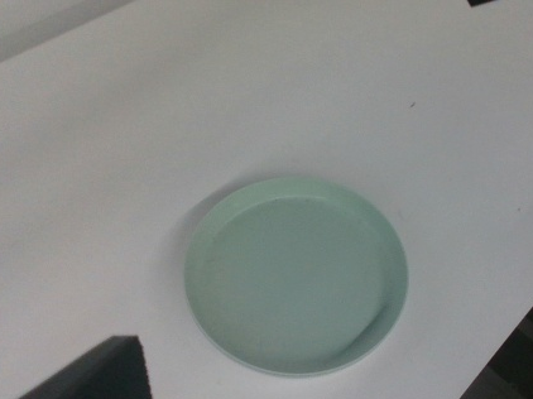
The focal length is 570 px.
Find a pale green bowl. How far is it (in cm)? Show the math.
Pixel: (296, 274)
Edge pixels: (185, 275), (406, 275)
Size in pixels = 406 - 185 = 221 px
Actual size: about 19.0 cm
Depth = focal length * actual size / size in pixels = 570 * 19.0 / 221 = 49.0 cm
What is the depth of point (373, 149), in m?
0.596
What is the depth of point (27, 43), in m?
0.663
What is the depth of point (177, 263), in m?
0.493
